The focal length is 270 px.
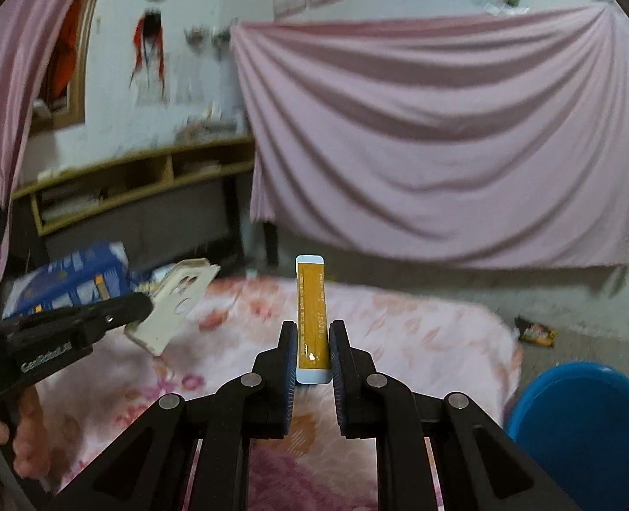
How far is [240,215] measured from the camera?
4.916ft

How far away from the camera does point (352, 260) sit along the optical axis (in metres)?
1.226

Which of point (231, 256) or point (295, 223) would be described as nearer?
point (295, 223)

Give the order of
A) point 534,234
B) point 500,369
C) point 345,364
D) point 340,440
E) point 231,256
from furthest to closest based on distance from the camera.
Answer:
point 231,256, point 534,234, point 500,369, point 340,440, point 345,364

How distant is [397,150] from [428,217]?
0.267m

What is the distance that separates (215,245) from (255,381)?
1.445 metres

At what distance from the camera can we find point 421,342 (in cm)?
22.9

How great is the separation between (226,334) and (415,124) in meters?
0.894

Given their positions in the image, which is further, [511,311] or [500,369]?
[511,311]

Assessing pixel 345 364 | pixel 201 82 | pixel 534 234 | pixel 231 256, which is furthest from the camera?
pixel 231 256

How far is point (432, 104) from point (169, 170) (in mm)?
947

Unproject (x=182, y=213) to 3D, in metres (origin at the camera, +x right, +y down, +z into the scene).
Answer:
(-0.673, -0.217, 1.239)

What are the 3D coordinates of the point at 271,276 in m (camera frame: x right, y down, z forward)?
(-0.217, 0.106, 1.333)

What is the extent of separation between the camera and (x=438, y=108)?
2.443 feet

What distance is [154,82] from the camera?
35.18 inches

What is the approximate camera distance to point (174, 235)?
1.224 metres

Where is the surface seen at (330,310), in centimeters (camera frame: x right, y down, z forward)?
(1.7, 6.1, 28.9)

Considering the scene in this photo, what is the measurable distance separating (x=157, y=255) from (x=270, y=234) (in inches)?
23.49

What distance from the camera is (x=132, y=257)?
1032mm

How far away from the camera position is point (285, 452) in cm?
13.5

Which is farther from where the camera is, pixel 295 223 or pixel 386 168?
pixel 295 223

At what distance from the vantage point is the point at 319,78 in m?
0.898

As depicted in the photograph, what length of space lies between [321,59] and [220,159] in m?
0.628
